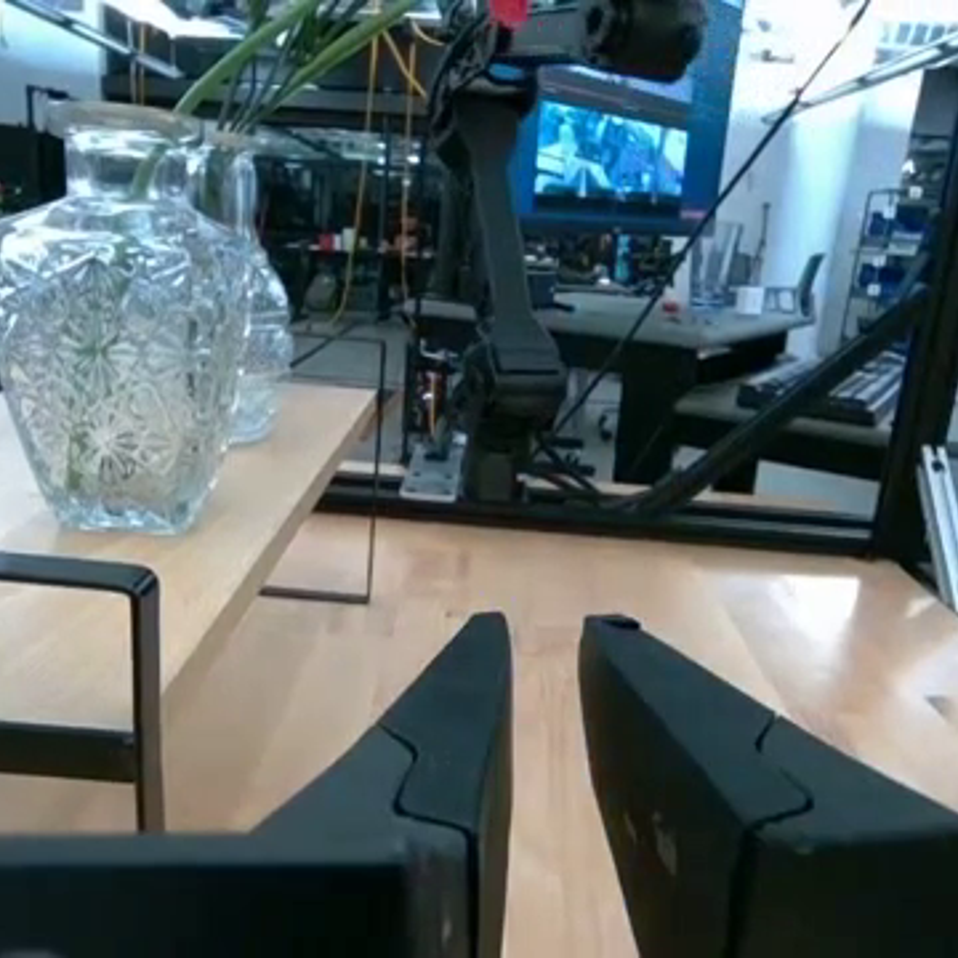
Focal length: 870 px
Q: Sideways distance, fingertips to the vase at 113,270 (inches)? Number only. Use signs: + is right.
A: -4.3
Q: what's the forward distance to the vase at 113,270 from the fingertips along the gripper's pointing direction
Give it in inches. Number only.
A: 6.0
